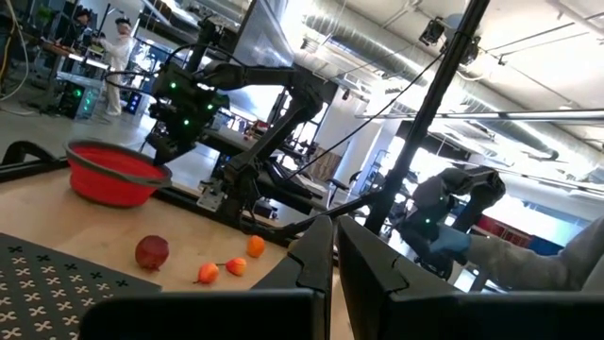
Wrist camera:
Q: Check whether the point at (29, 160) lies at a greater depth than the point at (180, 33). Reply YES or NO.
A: NO.
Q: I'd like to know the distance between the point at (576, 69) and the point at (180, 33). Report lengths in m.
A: ~5.45 m.
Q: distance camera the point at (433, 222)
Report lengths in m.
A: ~0.57 m.
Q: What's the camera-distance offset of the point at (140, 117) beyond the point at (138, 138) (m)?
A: ~1.07 m.
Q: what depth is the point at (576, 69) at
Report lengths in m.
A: ~3.30 m.
